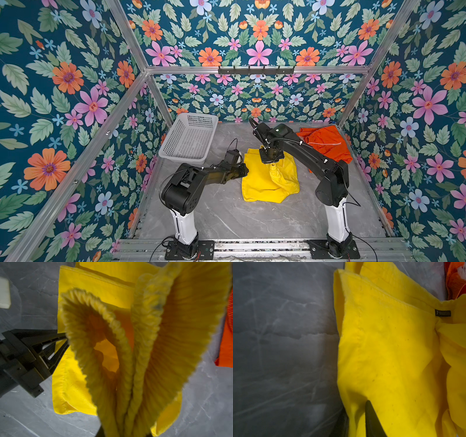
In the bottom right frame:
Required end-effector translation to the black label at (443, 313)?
Right 7.1 in, then up 2.4 in, then forward 5.9 in
